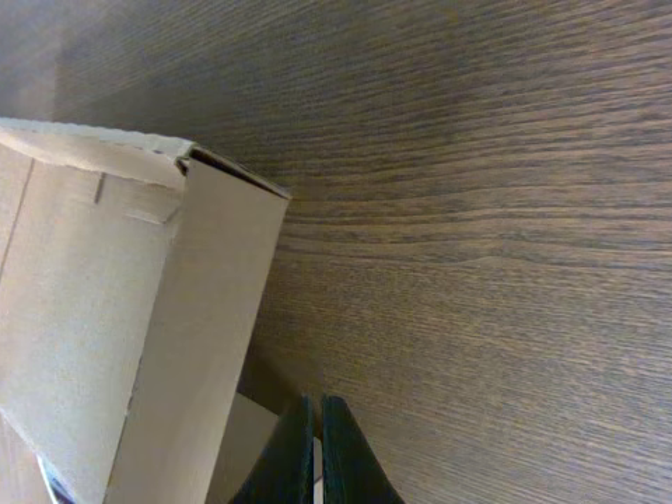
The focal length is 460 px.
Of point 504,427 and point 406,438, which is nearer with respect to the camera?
point 504,427

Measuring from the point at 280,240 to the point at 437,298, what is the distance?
83 mm

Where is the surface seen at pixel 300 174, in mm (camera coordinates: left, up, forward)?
(16, 35, 207)

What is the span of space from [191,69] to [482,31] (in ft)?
0.517

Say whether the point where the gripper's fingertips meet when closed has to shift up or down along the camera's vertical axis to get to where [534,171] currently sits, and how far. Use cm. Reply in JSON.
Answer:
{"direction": "up", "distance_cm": 6.0}

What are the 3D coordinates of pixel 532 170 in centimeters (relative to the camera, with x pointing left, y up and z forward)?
(-6.3, 2.6, 14.8)

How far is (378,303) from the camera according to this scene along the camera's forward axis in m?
0.193

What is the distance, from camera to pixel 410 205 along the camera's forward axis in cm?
17.7

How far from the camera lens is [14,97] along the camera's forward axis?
0.392 m

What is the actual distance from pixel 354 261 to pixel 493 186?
0.218 ft

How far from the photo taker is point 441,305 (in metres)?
0.176

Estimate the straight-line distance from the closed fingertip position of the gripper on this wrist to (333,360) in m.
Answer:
0.121

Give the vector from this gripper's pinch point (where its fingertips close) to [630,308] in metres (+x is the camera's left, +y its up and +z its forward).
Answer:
(-0.092, 0.018, 0.044)

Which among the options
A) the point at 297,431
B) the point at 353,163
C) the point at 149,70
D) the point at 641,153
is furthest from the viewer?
the point at 149,70

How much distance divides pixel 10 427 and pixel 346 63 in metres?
0.236

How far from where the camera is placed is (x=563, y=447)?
6.20 inches

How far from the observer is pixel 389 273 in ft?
0.615

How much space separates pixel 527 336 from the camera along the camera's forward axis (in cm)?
15.9

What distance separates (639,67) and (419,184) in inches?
2.91

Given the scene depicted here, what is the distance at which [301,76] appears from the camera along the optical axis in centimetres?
19.7

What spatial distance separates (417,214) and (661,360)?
0.089 metres

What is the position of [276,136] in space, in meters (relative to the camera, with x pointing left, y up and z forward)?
(0.028, 0.054, 0.212)

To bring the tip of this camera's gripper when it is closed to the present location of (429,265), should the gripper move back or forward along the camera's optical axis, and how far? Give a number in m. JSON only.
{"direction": "forward", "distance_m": 0.082}

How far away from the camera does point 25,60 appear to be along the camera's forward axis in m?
0.365

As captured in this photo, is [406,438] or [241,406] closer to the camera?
[406,438]

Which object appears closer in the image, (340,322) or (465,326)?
(465,326)

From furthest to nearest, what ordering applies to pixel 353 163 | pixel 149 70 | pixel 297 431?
pixel 149 70 > pixel 353 163 > pixel 297 431
